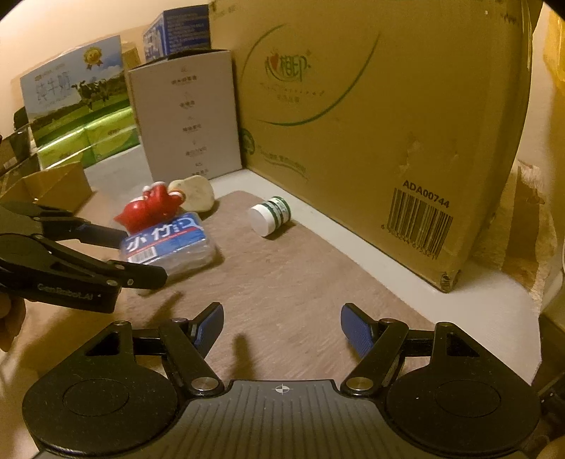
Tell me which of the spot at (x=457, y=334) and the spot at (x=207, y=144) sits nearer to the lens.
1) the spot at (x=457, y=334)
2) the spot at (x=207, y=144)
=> 1
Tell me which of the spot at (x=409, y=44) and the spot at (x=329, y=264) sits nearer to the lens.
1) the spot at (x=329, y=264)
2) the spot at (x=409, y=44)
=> 2
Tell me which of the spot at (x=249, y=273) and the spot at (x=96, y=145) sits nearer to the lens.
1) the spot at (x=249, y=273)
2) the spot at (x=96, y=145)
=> 1
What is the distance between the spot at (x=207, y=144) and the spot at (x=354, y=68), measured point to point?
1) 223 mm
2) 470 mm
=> 1
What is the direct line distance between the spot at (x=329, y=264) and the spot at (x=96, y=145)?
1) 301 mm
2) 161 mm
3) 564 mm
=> 3
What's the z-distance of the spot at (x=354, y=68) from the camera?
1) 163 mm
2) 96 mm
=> 1
